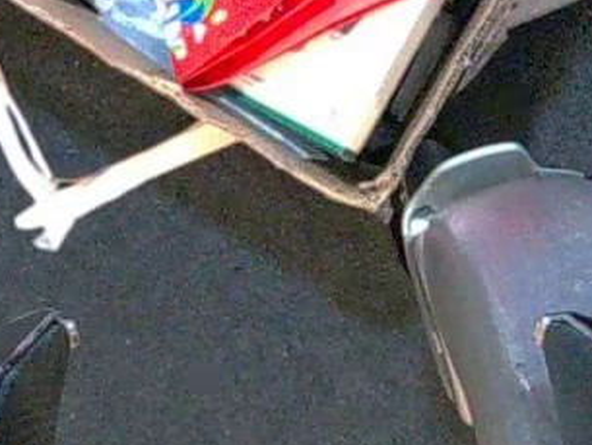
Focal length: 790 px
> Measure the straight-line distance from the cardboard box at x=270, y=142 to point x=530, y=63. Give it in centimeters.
24.2 centimeters
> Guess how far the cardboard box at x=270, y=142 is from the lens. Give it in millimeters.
445 millimeters
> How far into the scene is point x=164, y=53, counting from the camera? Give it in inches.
18.5 inches
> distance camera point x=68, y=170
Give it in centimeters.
62.3 centimeters
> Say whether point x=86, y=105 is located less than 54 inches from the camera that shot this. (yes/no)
yes
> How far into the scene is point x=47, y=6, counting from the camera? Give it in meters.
0.452 meters
